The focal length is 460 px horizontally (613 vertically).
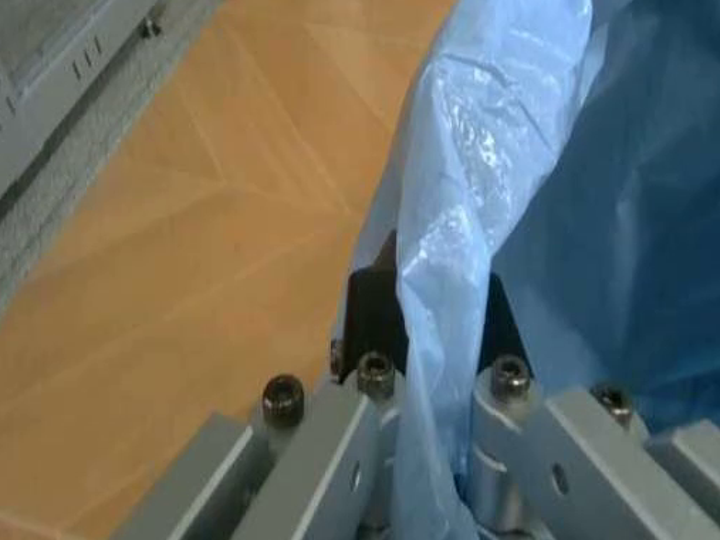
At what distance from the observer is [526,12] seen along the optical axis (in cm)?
10.9

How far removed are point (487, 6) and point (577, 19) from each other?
0.028m

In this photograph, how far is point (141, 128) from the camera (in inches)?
30.65

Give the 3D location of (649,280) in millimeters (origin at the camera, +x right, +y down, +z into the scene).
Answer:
(136, 4, 208)

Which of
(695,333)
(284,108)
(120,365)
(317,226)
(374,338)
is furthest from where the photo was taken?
(284,108)

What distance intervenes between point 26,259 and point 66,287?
7.4 cm

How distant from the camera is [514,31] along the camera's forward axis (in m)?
0.107

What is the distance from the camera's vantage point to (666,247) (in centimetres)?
19.9

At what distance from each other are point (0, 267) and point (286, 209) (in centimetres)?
37.9

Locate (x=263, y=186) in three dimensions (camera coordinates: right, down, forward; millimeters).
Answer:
(-149, -97, 711)

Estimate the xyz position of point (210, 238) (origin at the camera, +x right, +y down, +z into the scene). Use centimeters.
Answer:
(-21.2, -3.5, 65.7)

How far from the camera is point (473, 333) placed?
0.092m

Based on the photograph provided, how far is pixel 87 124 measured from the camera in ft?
2.563

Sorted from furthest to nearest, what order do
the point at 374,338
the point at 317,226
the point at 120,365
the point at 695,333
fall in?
the point at 317,226 > the point at 120,365 > the point at 695,333 > the point at 374,338

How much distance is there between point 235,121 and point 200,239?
207 mm

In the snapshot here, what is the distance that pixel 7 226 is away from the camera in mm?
657

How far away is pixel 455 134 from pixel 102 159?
0.780 metres

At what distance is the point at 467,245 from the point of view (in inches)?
3.58

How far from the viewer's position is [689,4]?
0.476 feet

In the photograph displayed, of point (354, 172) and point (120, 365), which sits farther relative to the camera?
point (354, 172)

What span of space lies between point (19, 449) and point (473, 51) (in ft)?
1.941

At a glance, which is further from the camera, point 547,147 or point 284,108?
point 284,108
